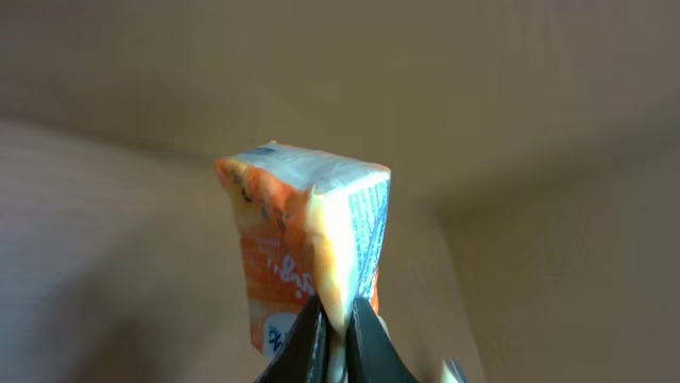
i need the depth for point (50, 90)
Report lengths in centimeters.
18.1 cm
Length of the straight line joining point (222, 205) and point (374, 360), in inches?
9.4 in
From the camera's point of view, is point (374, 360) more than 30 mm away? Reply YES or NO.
YES
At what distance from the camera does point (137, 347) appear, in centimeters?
19.7 cm
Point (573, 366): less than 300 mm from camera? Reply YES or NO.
NO
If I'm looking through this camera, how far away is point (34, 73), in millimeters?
171 mm
